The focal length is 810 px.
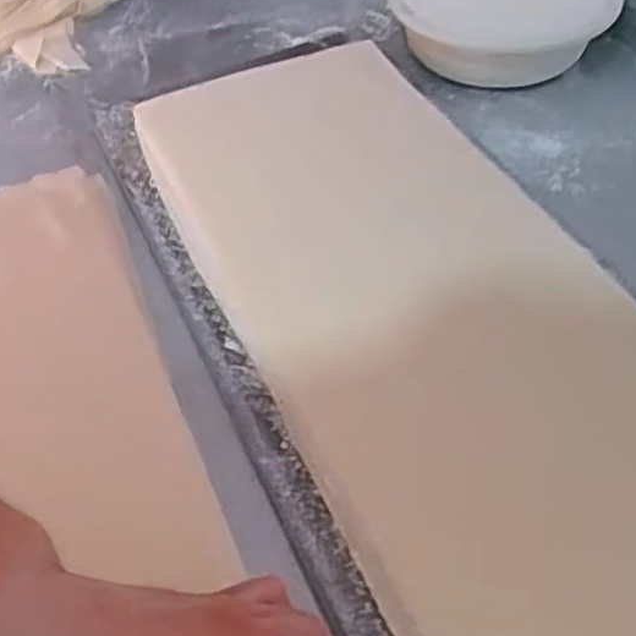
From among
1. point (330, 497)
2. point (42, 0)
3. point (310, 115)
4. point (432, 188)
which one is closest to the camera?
point (330, 497)

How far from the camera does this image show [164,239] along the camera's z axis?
0.59 meters

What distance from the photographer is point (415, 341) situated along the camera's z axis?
1.689 ft

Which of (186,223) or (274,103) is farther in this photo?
(274,103)

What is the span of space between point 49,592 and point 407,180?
0.40 m

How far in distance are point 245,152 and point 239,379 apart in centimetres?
22.9

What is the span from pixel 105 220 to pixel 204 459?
228mm

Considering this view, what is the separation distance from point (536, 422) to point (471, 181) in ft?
0.64

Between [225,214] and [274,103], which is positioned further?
[274,103]

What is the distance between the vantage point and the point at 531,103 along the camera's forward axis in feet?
2.37

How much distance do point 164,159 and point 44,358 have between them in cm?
20.7

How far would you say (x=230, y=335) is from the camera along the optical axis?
0.53m

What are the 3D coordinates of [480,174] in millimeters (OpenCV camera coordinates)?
(117, -105, 597)

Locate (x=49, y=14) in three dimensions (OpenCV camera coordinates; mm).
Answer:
(-285, -324, 830)

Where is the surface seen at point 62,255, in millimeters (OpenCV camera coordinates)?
(-190, -47, 586)

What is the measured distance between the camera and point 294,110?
26.72 inches

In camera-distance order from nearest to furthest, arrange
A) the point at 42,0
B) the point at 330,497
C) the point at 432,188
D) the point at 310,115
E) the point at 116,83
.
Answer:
the point at 330,497
the point at 432,188
the point at 310,115
the point at 116,83
the point at 42,0

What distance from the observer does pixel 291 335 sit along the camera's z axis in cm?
52.5

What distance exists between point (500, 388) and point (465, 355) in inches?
1.14

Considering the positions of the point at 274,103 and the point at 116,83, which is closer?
the point at 274,103

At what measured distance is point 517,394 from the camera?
489 millimetres

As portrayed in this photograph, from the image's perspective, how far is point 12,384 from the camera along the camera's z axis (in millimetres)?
517

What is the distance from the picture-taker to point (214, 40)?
2.630ft
